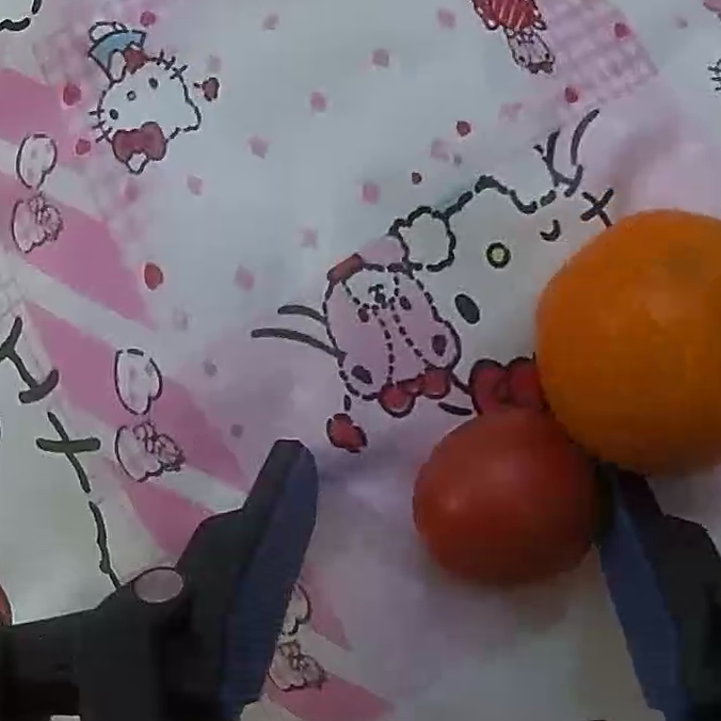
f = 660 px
On the image's horizontal axis, does the mandarin at x=665, y=341 fall left or right of the small red tomato at x=509, y=495?
right
With fingers that open to 50mm, is the small red tomato at x=509, y=495 narrow enough for the gripper to close around it? Reply YES or NO.
YES
To reach the small red tomato at x=509, y=495 in this image, which way should the mandarin at x=665, y=341 go vertically?
down
